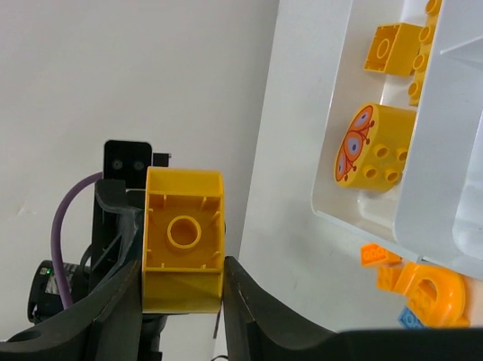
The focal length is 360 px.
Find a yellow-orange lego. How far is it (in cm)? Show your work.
Position in the image: (183, 233)
Edges: (181, 312), (186, 170)
Size in pixels = √((186 - 181)² + (312 - 170)²) = 142 px
Actual size ≈ 5.8 cm
Depth = focal length · actual size / size in pixels = 360 · 5.8 / 142 = 14.7 cm
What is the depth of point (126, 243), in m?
0.196
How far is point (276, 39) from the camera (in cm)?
62.4
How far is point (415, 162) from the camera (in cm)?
18.5
